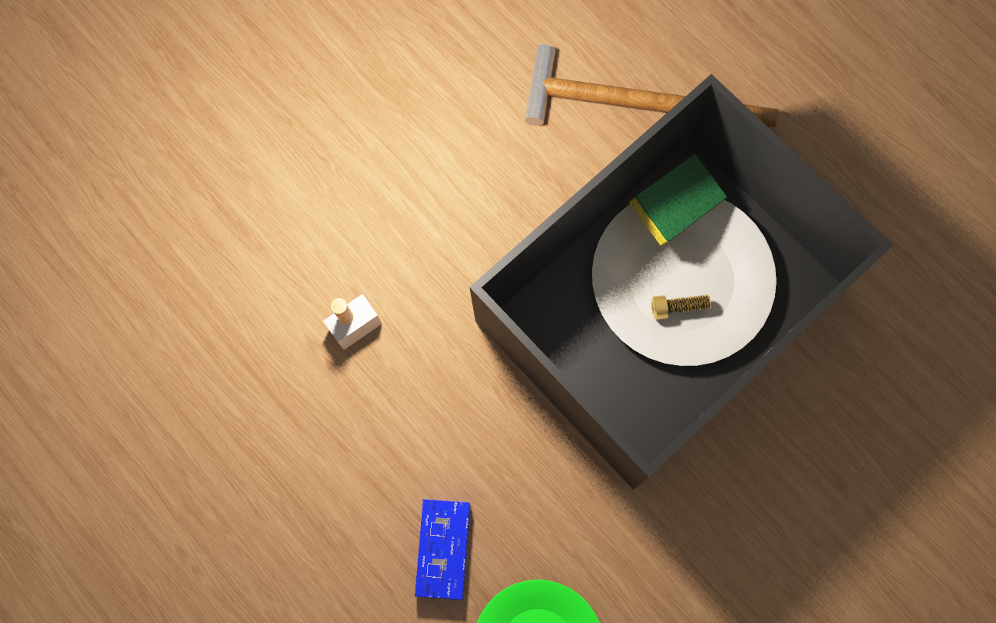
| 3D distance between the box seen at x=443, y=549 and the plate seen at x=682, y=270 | 1.6 feet |
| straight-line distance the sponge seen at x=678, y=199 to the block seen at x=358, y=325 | 1.5 feet |
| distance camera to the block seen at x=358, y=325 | 4.5 feet |
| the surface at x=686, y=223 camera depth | 4.5 feet |
